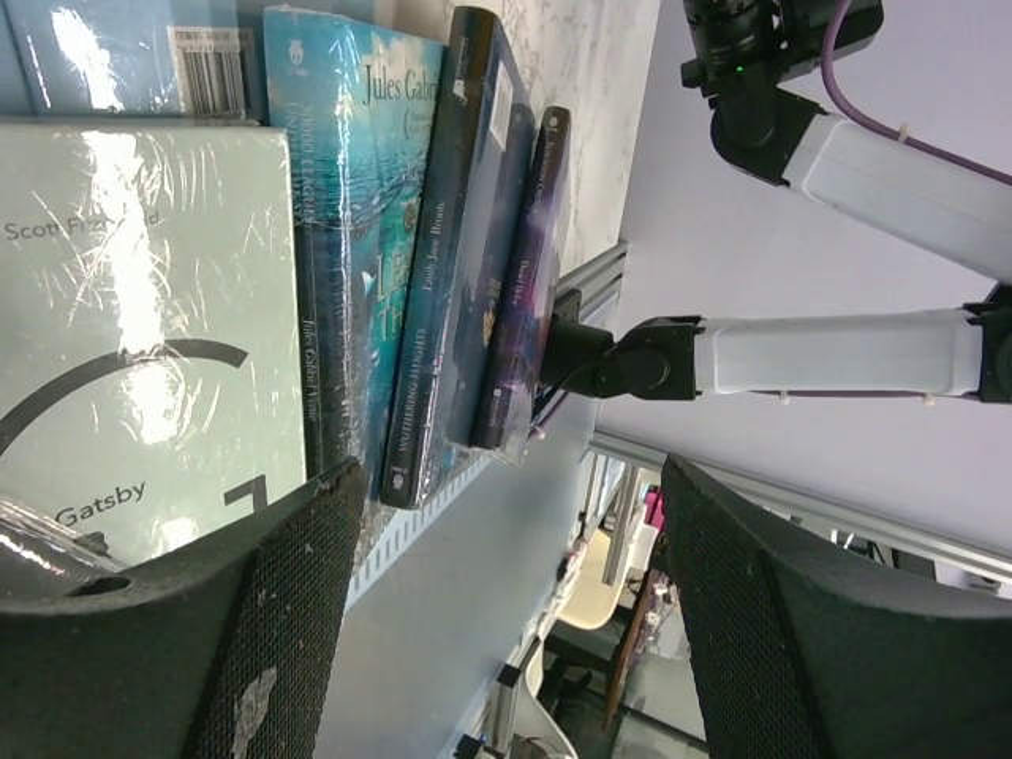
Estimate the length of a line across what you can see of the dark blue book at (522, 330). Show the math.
Actual size ~ 21.5 cm
Edges: (496, 451), (569, 114)
Apparent size = sqrt((569 - 496)**2 + (451 - 114)**2) = 345 px
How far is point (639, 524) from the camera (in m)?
1.543
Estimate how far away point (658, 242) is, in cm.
80.4
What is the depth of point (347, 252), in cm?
21.2
